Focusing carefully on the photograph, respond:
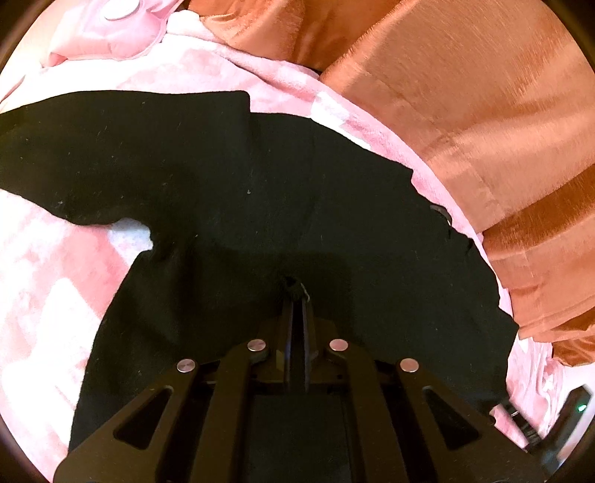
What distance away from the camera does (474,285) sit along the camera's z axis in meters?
0.198

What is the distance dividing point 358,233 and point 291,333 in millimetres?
98

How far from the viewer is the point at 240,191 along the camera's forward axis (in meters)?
0.134

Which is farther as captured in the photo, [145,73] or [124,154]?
[145,73]

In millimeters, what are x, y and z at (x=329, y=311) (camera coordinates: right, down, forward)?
(19, 40, 128)

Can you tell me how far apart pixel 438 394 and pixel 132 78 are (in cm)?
30.4

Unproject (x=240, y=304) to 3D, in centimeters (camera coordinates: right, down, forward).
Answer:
(-2.8, 3.1, 10.9)

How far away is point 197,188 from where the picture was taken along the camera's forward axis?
12.2cm

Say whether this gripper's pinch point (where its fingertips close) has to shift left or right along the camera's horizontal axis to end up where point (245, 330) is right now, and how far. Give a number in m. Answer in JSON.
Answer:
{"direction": "left", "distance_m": 0.025}

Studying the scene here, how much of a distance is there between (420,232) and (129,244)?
0.222 m

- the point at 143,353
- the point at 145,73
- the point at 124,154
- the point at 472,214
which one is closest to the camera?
the point at 143,353

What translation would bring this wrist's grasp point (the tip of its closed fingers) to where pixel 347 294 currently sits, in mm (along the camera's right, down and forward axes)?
(32, -2, 8)

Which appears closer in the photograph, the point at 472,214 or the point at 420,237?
the point at 420,237

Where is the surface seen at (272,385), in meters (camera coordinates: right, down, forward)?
(-0.008, 0.047, 0.064)

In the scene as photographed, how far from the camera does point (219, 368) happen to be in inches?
2.52

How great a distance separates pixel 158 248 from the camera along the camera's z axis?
3.84 inches

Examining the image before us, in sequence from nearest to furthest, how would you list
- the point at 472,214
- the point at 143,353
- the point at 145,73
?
the point at 143,353 → the point at 145,73 → the point at 472,214

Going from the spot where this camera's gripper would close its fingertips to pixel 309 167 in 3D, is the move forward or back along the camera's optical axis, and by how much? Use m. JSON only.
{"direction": "forward", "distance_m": 0.037}

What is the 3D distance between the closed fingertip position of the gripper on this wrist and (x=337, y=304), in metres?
0.025

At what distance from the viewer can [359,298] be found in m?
0.141

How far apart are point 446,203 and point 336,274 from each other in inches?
7.84

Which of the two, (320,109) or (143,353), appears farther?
(320,109)

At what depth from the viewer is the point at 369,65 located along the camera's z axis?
0.525 ft

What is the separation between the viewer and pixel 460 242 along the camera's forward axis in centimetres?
21.1

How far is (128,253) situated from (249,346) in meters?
0.081

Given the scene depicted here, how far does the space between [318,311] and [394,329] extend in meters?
0.063

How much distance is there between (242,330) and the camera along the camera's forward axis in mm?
104
